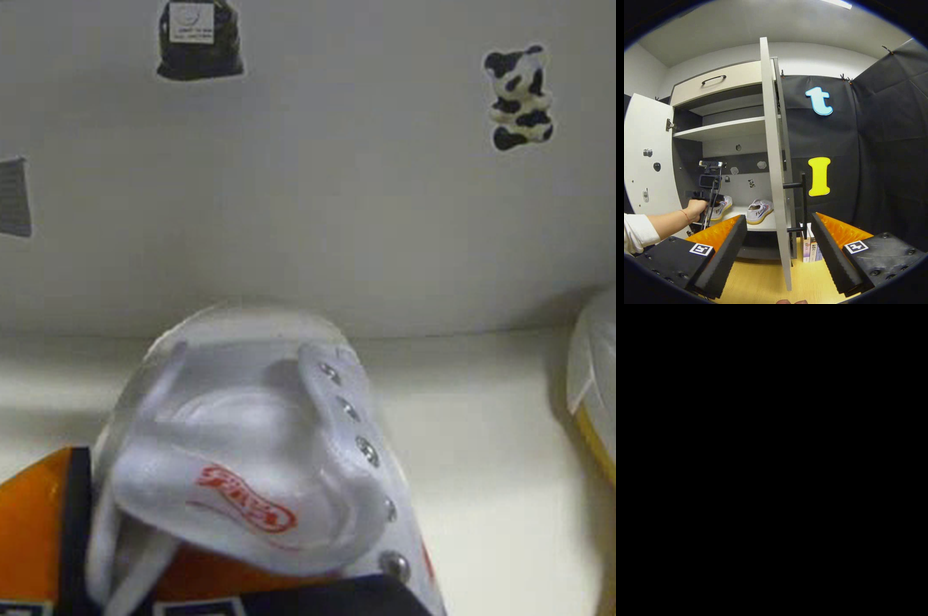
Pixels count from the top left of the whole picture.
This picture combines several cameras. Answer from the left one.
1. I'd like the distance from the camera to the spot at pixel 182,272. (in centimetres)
25.8
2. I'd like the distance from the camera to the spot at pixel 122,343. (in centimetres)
29.6
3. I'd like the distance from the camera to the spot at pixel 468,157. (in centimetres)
23.7
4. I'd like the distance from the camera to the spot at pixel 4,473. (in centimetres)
22.2
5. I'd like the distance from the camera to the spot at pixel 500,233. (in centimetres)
26.9
